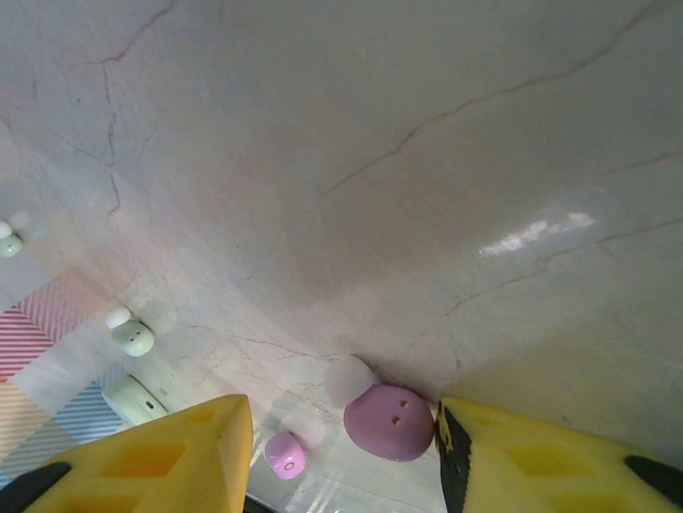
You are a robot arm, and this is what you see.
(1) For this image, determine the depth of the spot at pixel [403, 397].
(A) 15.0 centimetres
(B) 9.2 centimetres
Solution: B
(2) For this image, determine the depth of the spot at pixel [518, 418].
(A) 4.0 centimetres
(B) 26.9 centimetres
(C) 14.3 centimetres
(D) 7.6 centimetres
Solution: D
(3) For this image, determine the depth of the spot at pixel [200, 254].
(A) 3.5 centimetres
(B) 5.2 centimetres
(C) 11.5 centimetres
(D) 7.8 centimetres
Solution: C
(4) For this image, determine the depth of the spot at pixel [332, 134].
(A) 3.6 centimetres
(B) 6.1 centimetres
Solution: B
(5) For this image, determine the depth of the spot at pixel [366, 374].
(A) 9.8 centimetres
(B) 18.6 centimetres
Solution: A
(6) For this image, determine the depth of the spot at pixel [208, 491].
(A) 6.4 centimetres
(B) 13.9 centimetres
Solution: A
